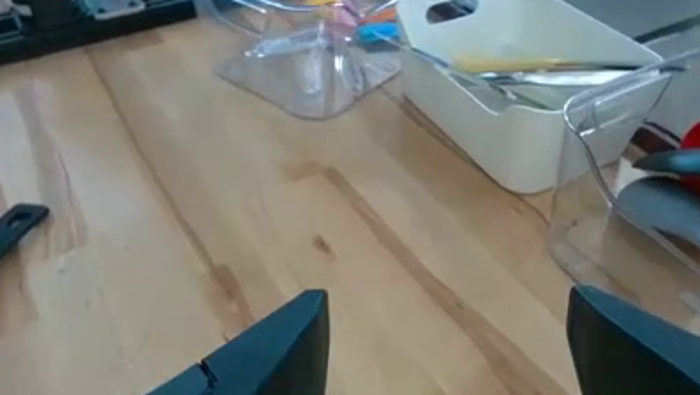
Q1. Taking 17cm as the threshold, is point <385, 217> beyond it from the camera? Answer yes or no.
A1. yes

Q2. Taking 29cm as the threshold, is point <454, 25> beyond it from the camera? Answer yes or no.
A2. yes

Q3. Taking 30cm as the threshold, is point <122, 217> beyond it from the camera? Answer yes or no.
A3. yes

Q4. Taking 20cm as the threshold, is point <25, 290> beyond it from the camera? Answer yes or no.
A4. yes

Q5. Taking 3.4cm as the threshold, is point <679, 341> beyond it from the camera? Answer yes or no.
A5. yes

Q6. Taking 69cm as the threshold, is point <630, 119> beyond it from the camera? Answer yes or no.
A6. no

